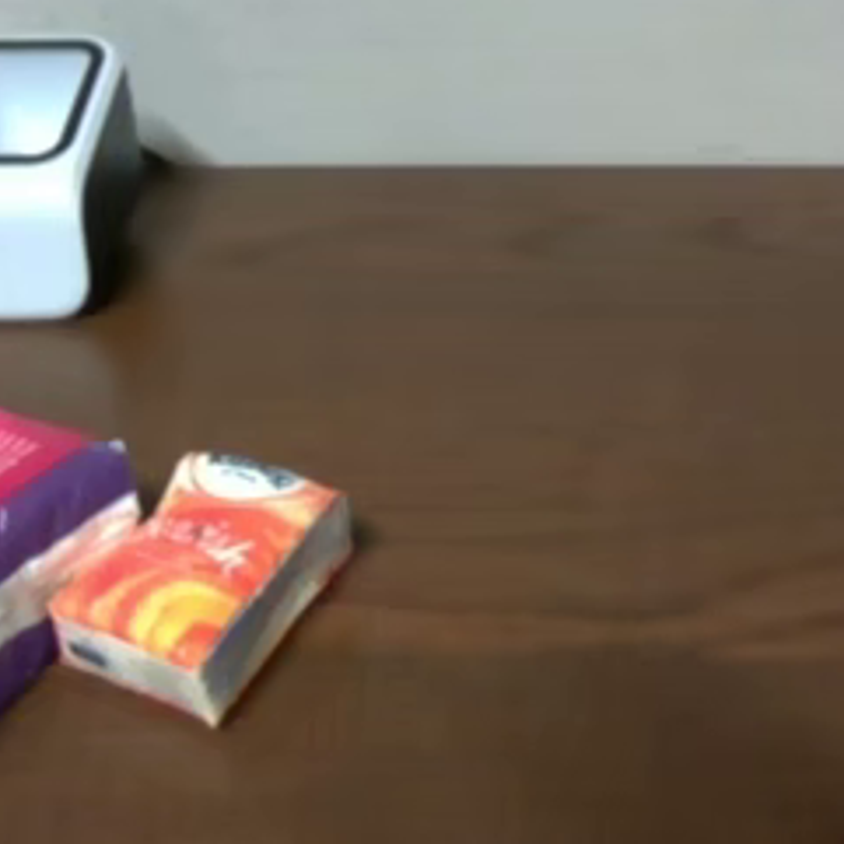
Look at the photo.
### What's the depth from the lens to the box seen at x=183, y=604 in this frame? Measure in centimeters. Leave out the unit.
29.3

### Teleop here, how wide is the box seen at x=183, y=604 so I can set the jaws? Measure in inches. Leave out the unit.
1.9

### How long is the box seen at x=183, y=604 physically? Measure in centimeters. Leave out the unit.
7.0

